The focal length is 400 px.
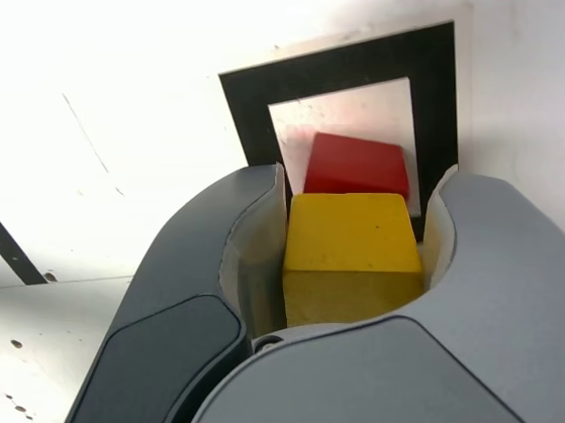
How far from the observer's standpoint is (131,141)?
19.8 cm

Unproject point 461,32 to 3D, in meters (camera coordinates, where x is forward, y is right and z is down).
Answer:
(0.149, 0.069, -0.069)

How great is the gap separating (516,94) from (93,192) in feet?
0.702

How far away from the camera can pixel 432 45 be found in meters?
0.153

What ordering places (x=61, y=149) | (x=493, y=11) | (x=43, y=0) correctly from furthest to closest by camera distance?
(x=61, y=149) > (x=43, y=0) > (x=493, y=11)

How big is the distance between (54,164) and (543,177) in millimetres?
245

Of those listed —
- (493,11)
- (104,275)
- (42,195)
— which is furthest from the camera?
(104,275)

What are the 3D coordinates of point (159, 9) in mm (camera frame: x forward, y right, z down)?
(160, -51, -83)

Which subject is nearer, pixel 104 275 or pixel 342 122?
pixel 342 122

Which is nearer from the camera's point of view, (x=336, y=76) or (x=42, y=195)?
(x=336, y=76)

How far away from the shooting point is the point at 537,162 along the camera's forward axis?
17.3 cm

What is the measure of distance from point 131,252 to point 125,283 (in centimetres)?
3.0

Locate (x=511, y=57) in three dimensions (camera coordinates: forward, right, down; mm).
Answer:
(151, 89, -60)

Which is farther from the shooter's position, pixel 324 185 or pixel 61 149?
pixel 61 149

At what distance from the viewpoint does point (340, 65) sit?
162 millimetres

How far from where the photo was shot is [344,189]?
0.494 feet

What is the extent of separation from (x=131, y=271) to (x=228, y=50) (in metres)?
0.155

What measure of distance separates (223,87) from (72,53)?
7.1 cm

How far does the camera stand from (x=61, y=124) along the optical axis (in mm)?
198

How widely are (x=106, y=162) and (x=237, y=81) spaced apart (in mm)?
86

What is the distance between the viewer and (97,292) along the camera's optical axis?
10.62 inches

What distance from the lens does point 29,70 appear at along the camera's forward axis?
7.25 inches

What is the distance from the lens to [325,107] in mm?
173
